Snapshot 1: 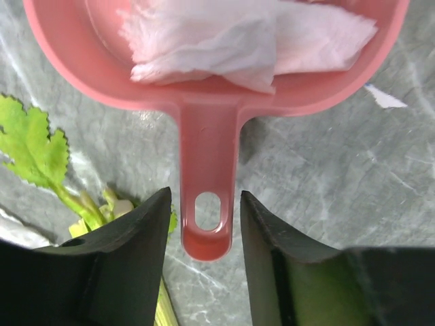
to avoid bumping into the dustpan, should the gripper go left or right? Right
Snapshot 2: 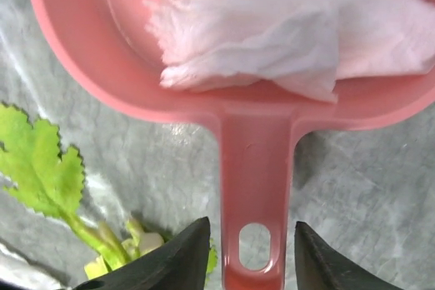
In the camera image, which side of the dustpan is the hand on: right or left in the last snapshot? Right
